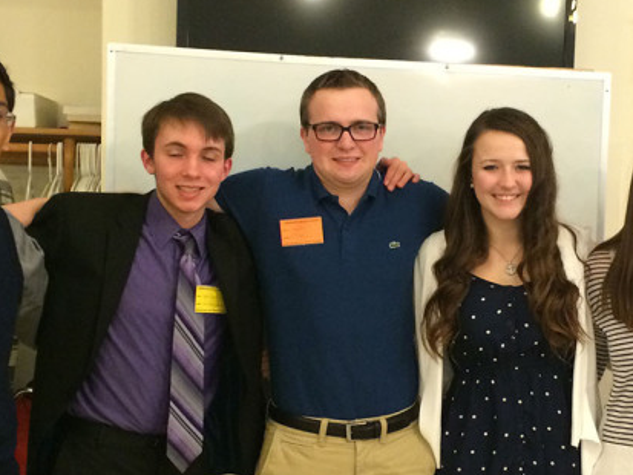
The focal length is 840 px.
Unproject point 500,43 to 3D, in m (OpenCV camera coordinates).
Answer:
(0.59, -0.61, 2.64)

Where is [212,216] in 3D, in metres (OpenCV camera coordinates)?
(-0.24, -0.05, 2.05)

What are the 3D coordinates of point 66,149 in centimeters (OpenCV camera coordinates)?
(-86, -30, 305)

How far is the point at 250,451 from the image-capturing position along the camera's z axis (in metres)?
2.04

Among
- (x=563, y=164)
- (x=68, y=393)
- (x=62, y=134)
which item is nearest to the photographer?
(x=68, y=393)

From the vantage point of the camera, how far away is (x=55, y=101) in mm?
3378

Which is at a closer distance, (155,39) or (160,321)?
(160,321)

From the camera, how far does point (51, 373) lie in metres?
1.91

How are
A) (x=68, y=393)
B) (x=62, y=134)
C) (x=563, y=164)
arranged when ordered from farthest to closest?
(x=62, y=134), (x=563, y=164), (x=68, y=393)

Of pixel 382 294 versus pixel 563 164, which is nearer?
pixel 382 294

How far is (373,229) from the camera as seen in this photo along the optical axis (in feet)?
6.63

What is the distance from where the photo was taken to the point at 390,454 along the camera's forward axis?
1.93 m

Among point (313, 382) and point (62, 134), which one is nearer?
point (313, 382)

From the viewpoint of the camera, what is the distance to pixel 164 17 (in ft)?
9.17

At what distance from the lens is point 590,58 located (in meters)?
2.85

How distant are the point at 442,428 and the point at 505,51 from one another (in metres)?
1.29

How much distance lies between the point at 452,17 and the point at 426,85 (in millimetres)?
277

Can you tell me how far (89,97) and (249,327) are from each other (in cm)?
182

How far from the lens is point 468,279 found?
1.91 meters

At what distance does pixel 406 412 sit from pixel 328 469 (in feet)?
0.75

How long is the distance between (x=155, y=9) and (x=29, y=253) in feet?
3.96

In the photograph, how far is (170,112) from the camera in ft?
6.37

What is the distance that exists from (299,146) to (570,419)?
1132 millimetres
